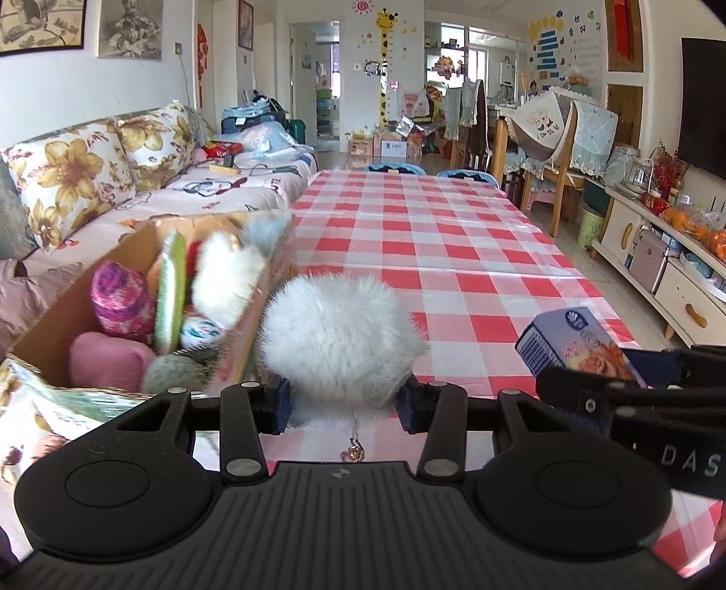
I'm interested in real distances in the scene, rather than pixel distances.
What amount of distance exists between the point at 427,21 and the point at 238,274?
192.95 inches

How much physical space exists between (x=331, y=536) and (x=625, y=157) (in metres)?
2.05

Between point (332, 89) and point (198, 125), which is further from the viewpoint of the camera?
point (332, 89)

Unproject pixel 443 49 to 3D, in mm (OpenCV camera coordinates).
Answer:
(1331, -3396, 3751)

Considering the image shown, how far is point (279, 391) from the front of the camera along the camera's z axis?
103 mm

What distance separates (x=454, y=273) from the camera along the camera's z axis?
0.44 m

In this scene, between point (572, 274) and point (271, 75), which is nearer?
point (572, 274)

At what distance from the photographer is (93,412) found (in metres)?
0.15

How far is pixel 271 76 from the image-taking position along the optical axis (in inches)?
123.42

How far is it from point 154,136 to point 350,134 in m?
3.15

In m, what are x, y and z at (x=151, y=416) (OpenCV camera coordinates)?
(-0.053, 0.034, 0.077)

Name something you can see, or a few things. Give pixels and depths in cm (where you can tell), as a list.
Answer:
- low white cabinet (663, 272)
- small metal charm (355, 452)
- white fluffy pompom (338, 338): 11.7 cm
- white plush (227, 279): 25.1 cm
- open cardboard box (118, 263)
- purple-pink yarn ball (120, 297): 23.5 cm

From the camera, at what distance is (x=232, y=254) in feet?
0.86

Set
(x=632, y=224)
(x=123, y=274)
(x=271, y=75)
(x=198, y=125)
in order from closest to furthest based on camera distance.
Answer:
(x=123, y=274) → (x=632, y=224) → (x=198, y=125) → (x=271, y=75)

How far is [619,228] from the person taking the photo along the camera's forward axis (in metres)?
1.23

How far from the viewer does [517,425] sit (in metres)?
0.07

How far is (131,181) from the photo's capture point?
97.9cm

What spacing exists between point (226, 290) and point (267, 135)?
5.401 feet
